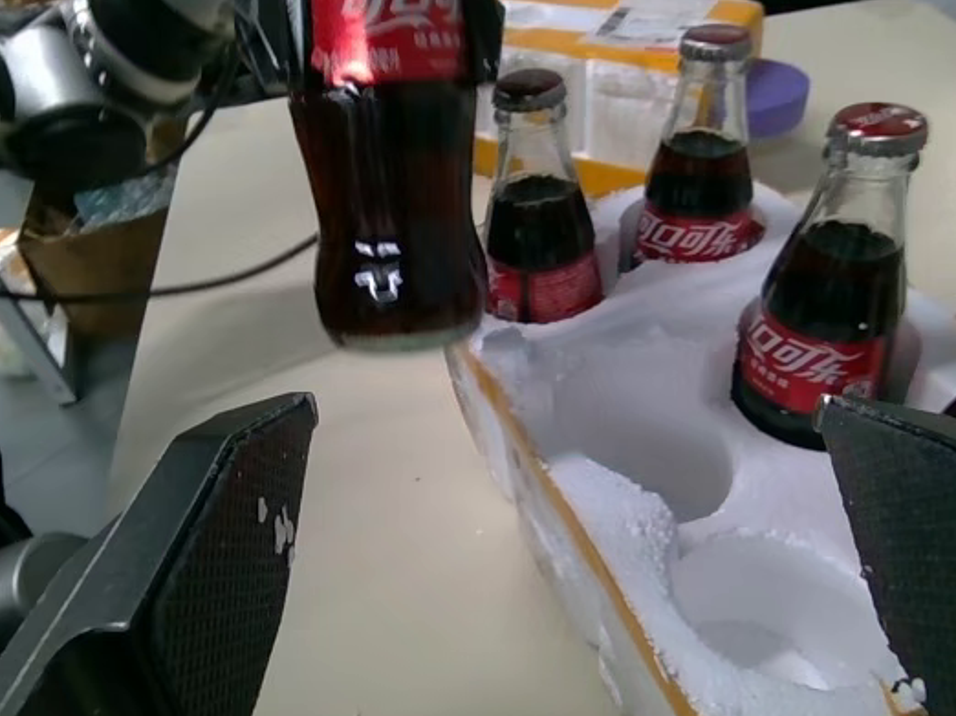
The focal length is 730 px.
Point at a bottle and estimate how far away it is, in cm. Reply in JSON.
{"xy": [817, 334], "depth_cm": 24.0}
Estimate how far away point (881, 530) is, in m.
0.087
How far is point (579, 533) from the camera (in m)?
0.224
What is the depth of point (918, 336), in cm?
25.8
